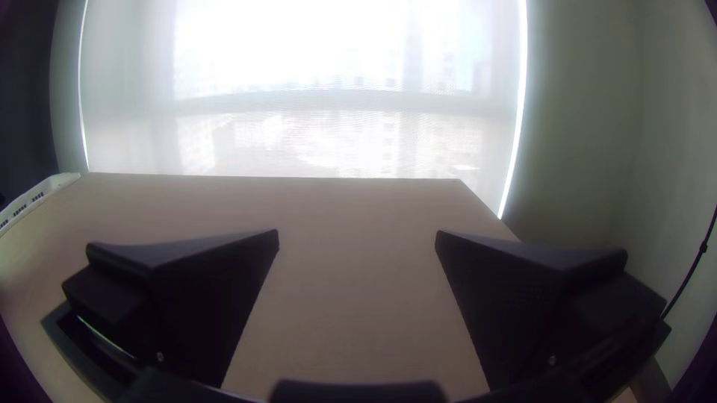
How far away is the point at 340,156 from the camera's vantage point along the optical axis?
0.768 metres

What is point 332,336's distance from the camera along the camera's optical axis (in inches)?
7.68

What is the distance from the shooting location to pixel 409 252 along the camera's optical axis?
12.57 inches

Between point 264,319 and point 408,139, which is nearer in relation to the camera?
point 264,319

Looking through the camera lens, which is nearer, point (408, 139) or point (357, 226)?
point (357, 226)

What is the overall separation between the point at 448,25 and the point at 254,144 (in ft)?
2.260

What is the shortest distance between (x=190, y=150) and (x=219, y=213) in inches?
20.77

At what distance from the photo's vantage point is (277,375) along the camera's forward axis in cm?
14.9

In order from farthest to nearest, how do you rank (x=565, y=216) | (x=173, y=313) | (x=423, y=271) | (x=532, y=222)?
(x=532, y=222)
(x=565, y=216)
(x=423, y=271)
(x=173, y=313)

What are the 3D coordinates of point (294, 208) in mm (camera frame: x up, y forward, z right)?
(-64, 425, -110)

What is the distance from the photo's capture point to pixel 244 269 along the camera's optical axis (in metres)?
0.076

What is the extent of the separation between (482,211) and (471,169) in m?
0.391

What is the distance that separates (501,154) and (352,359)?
31.10 inches

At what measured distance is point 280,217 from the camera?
0.395m

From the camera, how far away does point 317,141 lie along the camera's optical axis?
0.752m

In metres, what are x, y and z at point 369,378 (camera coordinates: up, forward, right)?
(-0.164, 0.154, 0.008)

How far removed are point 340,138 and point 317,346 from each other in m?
0.619

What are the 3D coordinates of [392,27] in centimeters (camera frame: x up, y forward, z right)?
(40.4, 63.7, 9.3)

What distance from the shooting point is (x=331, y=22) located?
633 mm

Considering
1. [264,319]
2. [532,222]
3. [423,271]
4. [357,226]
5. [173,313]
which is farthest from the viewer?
[532,222]

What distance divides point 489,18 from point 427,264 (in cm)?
73.7

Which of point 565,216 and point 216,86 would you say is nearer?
point 565,216

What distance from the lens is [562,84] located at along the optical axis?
0.519m
